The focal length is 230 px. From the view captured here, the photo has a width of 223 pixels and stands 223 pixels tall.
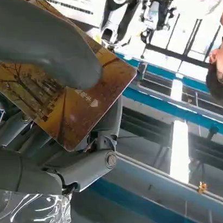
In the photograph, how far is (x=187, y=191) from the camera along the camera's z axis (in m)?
2.44

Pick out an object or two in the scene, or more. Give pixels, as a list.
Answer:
- brown-and-gold card (67,105)

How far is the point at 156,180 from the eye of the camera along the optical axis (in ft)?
8.17

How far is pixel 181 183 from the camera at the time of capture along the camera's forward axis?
2479 millimetres

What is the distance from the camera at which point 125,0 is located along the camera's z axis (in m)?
1.67
